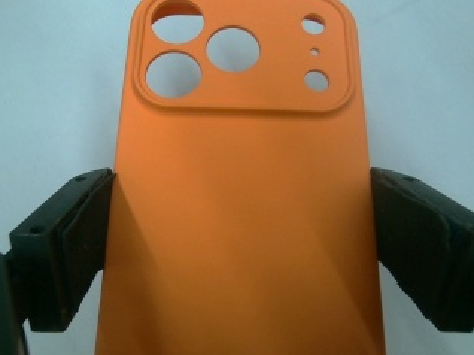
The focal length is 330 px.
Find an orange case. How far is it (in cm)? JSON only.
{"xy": [240, 273], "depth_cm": 7.9}
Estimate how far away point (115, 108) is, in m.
0.15
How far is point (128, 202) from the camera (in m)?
0.08
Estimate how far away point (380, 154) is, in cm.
14.1
